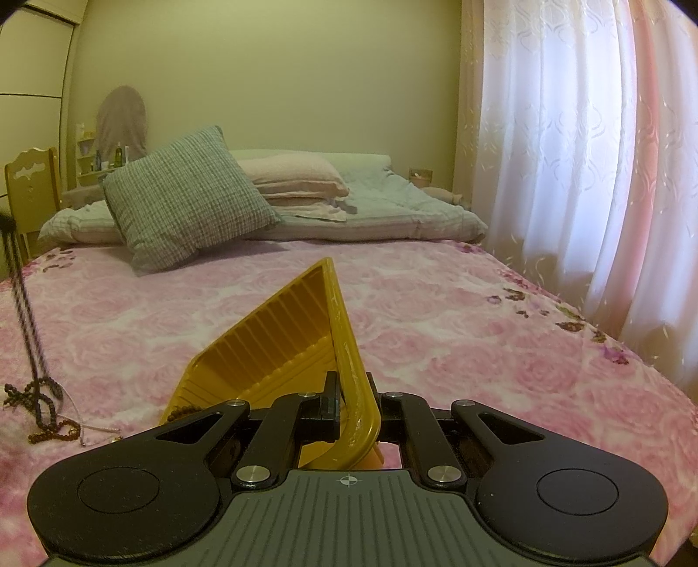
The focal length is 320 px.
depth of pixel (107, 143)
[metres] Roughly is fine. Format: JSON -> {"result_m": 1.6}
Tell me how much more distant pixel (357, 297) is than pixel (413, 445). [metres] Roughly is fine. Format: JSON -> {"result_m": 0.5}
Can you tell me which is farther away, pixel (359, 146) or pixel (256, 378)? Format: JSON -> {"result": "pixel (359, 146)"}
